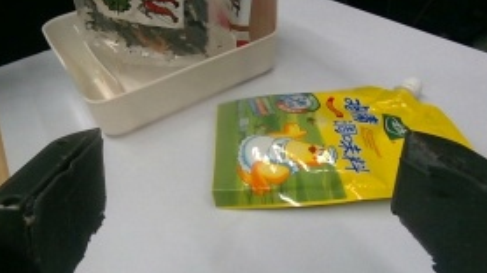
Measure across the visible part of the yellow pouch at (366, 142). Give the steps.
Physical size: about 20.1 cm
Edge pixels: (216, 158), (462, 133)
Size in the image = sqrt((462 - 216)^2 + (158 - 133)^2) = 247 px
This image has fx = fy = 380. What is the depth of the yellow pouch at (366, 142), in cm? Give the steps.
Distance = focal length * physical size / size in the image = 380 * 20.1 / 247 = 30.9 cm
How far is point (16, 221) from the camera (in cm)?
6.2
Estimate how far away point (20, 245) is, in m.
0.064
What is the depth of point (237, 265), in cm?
26.1
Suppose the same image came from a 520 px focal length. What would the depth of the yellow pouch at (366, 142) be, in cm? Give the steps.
Distance = focal length * physical size / size in the image = 520 * 20.1 / 247 = 42.3 cm
